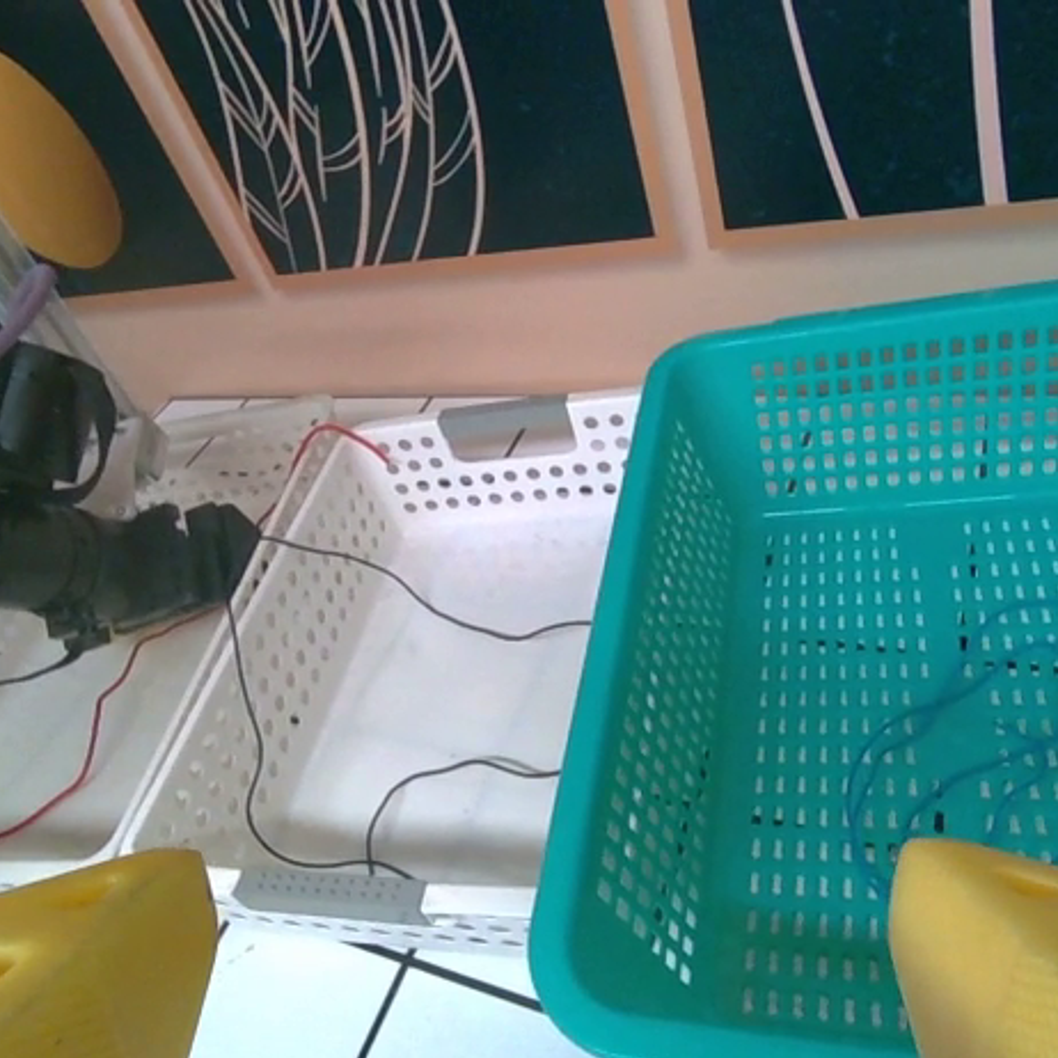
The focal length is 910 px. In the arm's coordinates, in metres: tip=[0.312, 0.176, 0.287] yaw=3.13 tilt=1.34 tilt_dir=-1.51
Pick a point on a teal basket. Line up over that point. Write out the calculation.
Teal basket: pixel (875, 321)
Spot straight below the gripper: below the image
Offset right in the image ~ 0.126 m
Offset up in the image ~ 0.356 m
Image right, in the arm's axes = (cos(yaw), sin(yaw)) = (cos(3.13), sin(3.13)) = (-1.000, 0.012)
Image up, in the arm's axes = (-sin(yaw), cos(yaw)) = (-0.012, -1.000)
Move = offset right * image right + offset up * image up = 0.126 * (-1.000, 0.012) + 0.356 * (-0.012, -1.000) = (-0.130, -0.354) m
Target = tip + move = (0.312, 0.176) + (-0.130, -0.354) = (0.182, -0.178) m
Length of the move = sqrt((-0.130)**2 + (-0.354)**2) = 0.377 m
Lined up already (within 0.02 m)? 0.377 >= 0.02, so no
